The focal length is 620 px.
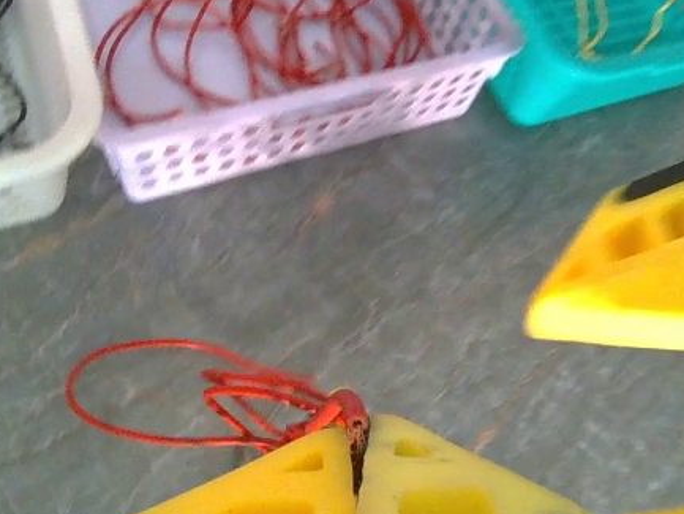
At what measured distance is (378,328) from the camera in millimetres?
365

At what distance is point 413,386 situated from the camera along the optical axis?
35.4 centimetres

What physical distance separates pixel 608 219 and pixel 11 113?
35.9 centimetres

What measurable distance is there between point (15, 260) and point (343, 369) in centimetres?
19.3

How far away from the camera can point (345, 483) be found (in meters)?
0.073

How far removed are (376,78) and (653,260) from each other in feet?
0.737

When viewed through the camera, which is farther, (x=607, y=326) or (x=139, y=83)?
(x=139, y=83)

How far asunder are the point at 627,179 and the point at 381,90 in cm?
21.1

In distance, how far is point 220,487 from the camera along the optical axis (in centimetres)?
7.3

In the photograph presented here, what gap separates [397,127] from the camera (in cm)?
41.1

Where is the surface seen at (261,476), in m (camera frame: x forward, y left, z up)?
(0.076, 0.010, -0.026)

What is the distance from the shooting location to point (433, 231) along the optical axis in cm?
39.6

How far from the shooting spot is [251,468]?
78 millimetres

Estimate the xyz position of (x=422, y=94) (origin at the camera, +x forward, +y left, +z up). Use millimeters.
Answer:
(378, -50, 101)

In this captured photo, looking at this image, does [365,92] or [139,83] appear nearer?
[365,92]

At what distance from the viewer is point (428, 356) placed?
362 mm

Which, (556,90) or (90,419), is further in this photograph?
(556,90)

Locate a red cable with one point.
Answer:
[334,408]
